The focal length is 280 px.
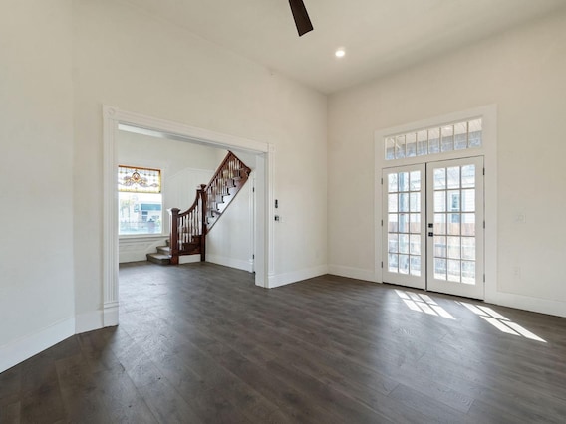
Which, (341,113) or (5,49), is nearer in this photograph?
(5,49)

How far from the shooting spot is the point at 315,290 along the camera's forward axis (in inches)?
179

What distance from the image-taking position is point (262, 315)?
3.45 metres

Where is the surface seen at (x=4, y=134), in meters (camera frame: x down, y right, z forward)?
(-0.62, -2.24, 2.38)

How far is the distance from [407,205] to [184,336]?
378 cm

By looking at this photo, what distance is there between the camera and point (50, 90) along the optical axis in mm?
2786

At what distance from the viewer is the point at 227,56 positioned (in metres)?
4.23

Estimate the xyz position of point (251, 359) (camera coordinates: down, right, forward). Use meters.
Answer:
(1.24, -0.26, 2.38)

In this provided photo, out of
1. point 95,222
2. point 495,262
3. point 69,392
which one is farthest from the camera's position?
point 495,262

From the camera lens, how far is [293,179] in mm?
5149

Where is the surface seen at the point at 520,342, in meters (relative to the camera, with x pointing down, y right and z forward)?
(1.24, 2.24, 2.57)

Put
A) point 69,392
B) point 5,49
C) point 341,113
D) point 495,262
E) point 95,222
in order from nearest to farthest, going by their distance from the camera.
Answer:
point 69,392
point 5,49
point 95,222
point 495,262
point 341,113

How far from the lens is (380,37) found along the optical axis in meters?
3.80

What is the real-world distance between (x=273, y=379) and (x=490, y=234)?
3.47 meters

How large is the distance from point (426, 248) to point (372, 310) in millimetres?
1554

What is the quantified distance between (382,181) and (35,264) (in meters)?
4.68

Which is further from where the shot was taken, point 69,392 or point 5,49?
point 5,49

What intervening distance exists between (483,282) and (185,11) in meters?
5.22

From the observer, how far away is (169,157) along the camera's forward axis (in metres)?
8.65

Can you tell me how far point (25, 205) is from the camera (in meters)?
2.54

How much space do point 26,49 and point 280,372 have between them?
3.50 meters

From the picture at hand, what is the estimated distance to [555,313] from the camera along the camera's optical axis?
3.24 metres

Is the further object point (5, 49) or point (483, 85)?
point (483, 85)
